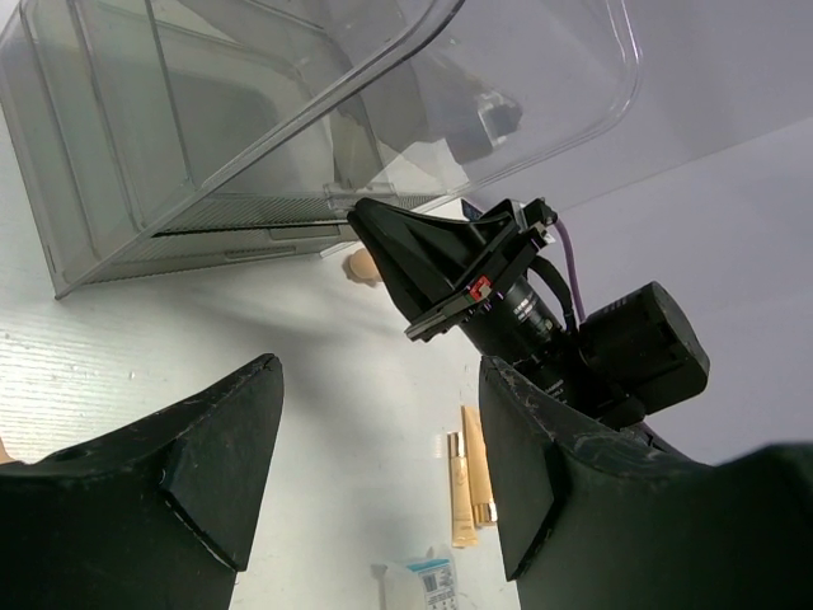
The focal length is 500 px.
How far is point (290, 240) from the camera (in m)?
0.380
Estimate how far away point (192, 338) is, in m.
0.375
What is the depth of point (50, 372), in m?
0.296
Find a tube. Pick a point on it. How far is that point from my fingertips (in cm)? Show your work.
Where the fingertips would meet: at (378, 366), depth ≈ 14.9 cm
Tube: at (464, 534), depth ≈ 56.0 cm
Ahead = object depth - fingertip depth = 56.0 - 14.9 = 41.1 cm
Right of the fingertips ≈ 8.1 cm
Down from the fingertips ≈ 23.6 cm
Total distance = sqrt(ahead^2 + right^2 + down^2) = sqrt(41.1^2 + 8.1^2 + 23.6^2) = 48.1 cm
